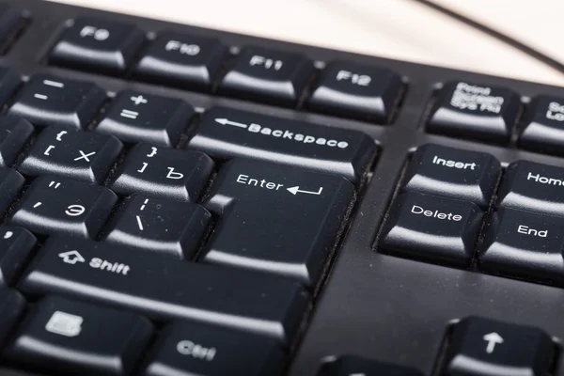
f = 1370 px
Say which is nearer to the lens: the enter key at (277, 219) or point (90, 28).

enter key at (277, 219)

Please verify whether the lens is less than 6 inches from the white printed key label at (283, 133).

No

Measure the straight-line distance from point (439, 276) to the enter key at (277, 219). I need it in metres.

0.032

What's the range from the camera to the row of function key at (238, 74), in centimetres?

29.2

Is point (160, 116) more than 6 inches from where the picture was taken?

Yes

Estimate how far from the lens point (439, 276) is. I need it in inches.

9.9

